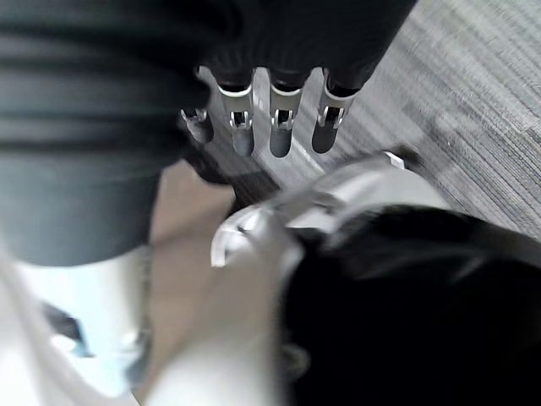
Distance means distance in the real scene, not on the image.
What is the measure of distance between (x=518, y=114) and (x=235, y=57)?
1.926 feet

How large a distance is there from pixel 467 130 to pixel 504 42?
0.472 feet

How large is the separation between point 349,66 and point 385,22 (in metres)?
0.017

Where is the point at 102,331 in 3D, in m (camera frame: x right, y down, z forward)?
(-0.053, 0.039, 0.083)

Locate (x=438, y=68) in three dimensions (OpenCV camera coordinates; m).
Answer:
(0.313, -0.260, 0.457)

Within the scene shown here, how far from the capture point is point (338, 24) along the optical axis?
6.3cm

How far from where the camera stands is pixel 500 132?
0.448 m

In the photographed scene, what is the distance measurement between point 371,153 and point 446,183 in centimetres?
15.2

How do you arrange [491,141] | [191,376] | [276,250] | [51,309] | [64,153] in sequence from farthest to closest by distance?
[491,141], [276,250], [191,376], [51,309], [64,153]

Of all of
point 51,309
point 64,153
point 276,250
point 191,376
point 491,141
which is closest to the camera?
point 64,153

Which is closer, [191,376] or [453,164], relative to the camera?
[191,376]

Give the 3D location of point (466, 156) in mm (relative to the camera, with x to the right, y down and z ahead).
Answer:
(379, -106, 477)

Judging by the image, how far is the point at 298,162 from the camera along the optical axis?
1.930 feet

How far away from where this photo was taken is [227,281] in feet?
0.490

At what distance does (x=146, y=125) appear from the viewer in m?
0.053

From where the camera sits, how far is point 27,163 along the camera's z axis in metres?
0.049

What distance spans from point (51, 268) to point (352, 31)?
0.097 m

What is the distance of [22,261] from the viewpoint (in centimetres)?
6.1

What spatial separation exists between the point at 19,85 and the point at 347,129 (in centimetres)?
55.7

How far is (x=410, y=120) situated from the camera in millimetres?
500

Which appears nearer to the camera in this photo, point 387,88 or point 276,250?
point 276,250

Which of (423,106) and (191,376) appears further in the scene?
(423,106)

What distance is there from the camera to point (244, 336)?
118 mm
